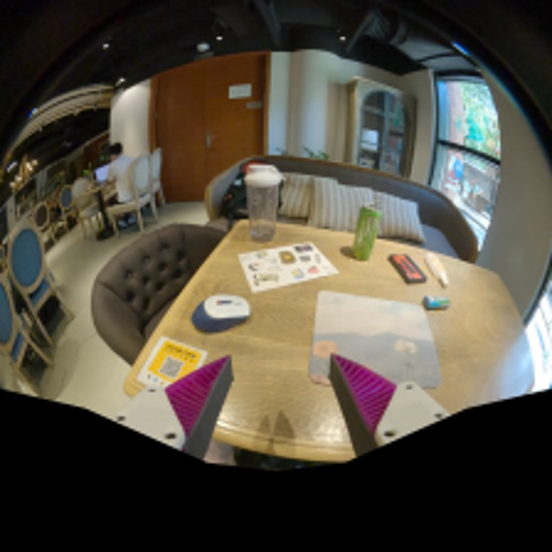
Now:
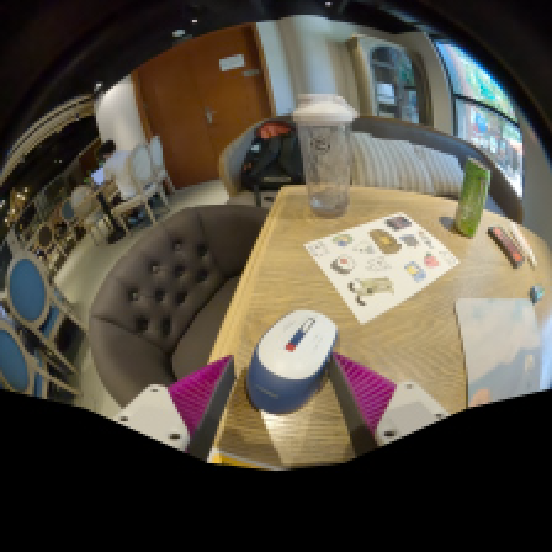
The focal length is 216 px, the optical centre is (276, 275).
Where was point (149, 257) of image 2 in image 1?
[143, 251]
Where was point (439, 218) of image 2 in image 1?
[341, 247]
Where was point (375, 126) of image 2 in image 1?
[343, 173]
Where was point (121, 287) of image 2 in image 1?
[122, 267]
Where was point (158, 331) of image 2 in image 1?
[140, 305]
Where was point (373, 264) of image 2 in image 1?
[272, 268]
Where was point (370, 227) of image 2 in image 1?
[282, 249]
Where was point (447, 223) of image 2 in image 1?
[345, 250]
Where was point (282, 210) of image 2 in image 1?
[234, 235]
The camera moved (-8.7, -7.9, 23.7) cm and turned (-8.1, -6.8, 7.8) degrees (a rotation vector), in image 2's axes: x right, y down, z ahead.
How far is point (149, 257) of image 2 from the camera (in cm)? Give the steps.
Same point in image 1: (143, 251)
Lens distortion: too large to triangulate
Depth ~ 50.5 cm
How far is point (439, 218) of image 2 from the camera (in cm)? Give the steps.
Same point in image 1: (341, 247)
Lens distortion: too large to triangulate
Depth ~ 32.8 cm
